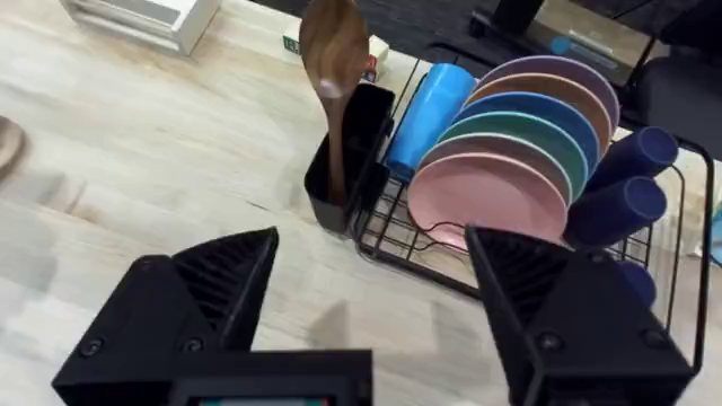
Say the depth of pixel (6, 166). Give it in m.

0.516

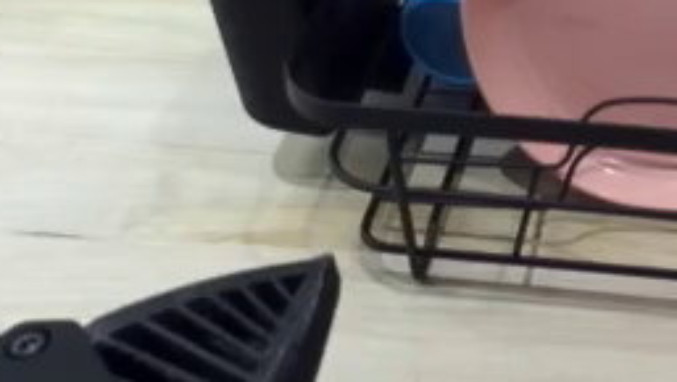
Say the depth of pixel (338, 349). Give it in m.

0.372

